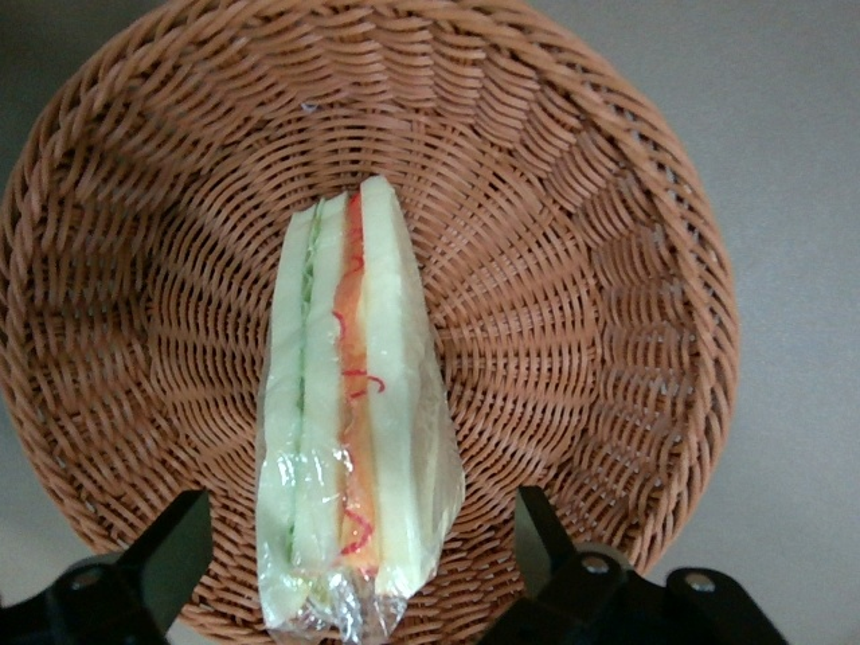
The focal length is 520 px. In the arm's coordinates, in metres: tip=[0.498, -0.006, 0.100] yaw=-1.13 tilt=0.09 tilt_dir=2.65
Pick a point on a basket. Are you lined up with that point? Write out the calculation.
Basket: at (566, 238)
Where the gripper would land: (395, 496)
Offset right in the picture ≈ 0.064 m
Offset up in the picture ≈ 0.076 m
Picture right, in the arm's axes = (cos(yaw), sin(yaw)) = (cos(-1.13), sin(-1.13)) = (0.427, -0.904)
Picture up, in the arm's axes = (-sin(yaw), cos(yaw)) = (0.904, 0.427)
Move = offset right × picture right + offset up × picture up = 0.064 × (0.427, -0.904) + 0.076 × (0.904, 0.427) = (0.096, -0.025) m
New position = tip + move = (0.498, -0.006) + (0.096, -0.025) = (0.594, -0.031) m
Length of the move = √(0.096² + (-0.025)²) = 0.099 m
Lined up (within 0.02 m)? 0.099 ≥ 0.02, so no
